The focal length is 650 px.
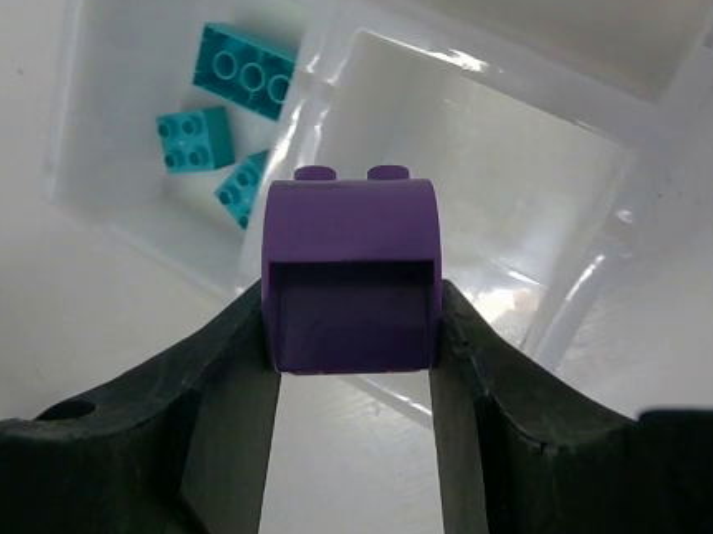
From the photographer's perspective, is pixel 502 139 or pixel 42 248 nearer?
pixel 502 139

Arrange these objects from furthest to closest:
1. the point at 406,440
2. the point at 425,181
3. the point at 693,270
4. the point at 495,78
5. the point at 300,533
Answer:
the point at 300,533, the point at 406,440, the point at 693,270, the point at 495,78, the point at 425,181

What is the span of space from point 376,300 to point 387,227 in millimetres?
14

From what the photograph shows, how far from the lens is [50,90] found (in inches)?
15.32

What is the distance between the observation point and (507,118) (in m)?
0.28

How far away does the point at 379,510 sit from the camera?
0.38 m

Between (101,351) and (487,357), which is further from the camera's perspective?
(101,351)

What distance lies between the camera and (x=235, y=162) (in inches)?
13.74

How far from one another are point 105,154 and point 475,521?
292 mm

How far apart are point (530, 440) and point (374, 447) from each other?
322 mm

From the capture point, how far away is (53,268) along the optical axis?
43.2 cm

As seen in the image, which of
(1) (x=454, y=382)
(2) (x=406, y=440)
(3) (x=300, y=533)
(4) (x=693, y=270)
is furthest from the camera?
(3) (x=300, y=533)

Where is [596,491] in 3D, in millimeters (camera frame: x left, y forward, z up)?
(-16, 43, -15)

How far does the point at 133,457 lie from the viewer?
0.205ft

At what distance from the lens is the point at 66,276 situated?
0.43 metres

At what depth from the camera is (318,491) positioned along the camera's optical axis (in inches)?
15.70

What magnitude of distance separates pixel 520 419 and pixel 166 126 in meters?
0.30

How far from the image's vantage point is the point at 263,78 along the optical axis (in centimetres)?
29.9

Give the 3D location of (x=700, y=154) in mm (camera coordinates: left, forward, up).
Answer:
(-144, 262, 47)

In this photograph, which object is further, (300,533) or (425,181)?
(300,533)

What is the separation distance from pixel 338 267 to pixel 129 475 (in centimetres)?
6.3

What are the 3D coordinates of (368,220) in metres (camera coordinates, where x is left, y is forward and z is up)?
(-0.002, 0.118, 0.009)

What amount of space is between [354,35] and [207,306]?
0.22 meters
